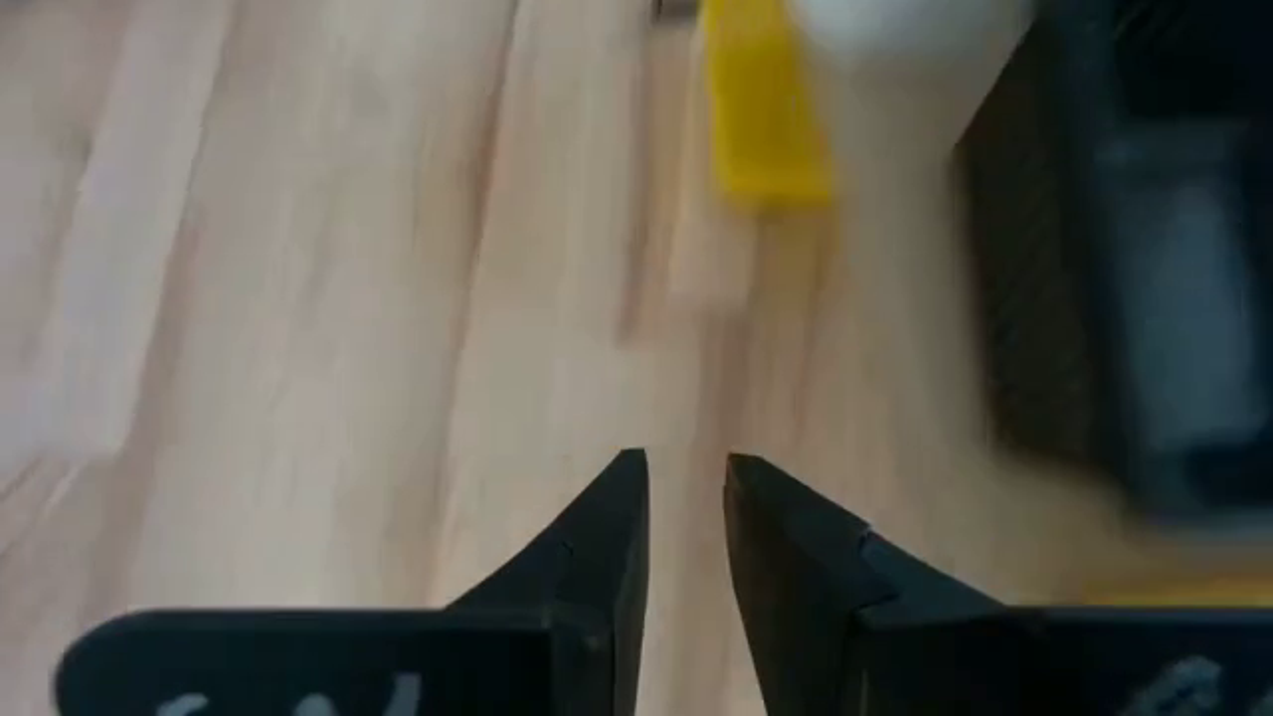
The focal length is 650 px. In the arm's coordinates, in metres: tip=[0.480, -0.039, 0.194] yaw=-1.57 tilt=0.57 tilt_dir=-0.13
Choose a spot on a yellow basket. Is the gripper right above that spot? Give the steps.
Yellow basket: at (770, 152)
Going straight down, the gripper lands at: (622, 488)
Error right in the image ~ 0.067 m
Error up in the image ~ 0.155 m
Image right, in the arm's axes = (cos(yaw), sin(yaw)) = (cos(-1.57), sin(-1.57)) = (0.001, -1.000)
Image up, in the arm's axes = (-sin(yaw), cos(yaw)) = (1.000, 0.001)
Move = error right * image right + error up * image up = 0.067 * (0.001, -1.000) + 0.155 * (1.000, 0.001) = (0.155, -0.067) m
New position = tip + move = (0.480, -0.039) + (0.155, -0.067) = (0.635, -0.106) m
Length of the move = sqrt(0.155**2 + (-0.067)**2) = 0.169 m
Lined up (within 0.02 m)? 0.169 >= 0.02, so no
